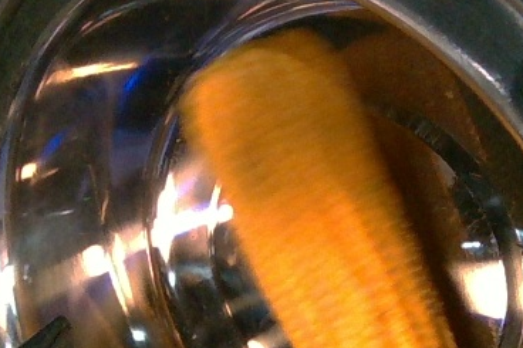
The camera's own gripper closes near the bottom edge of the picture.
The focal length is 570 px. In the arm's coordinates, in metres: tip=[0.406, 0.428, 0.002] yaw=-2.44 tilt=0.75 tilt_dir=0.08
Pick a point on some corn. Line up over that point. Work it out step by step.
Corn: at (346, 294)
Spot straight below the gripper: (471, 261)
Gap right in the picture ≈ -0.019 m
Gap up in the picture ≈ -0.006 m
Picture right, in the arm's axes = (cos(yaw), sin(yaw)) = (cos(-2.44), sin(-2.44)) = (-0.764, -0.645)
Picture up, in the arm's axes = (-sin(yaw), cos(yaw)) = (0.645, -0.764)
Move = gap right × picture right + gap up × picture up = -0.019 × (-0.764, -0.645) + (-0.006) × (0.645, -0.764) = (0.011, 0.017) m
New position = tip + move = (0.406, 0.428) + (0.011, 0.017) = (0.417, 0.445) m
Length of the move = √(0.011² + 0.017²) = 0.02025 m
Lined up to begin with (within 0.02 m)? 0.02025 ≥ 0.02, so no
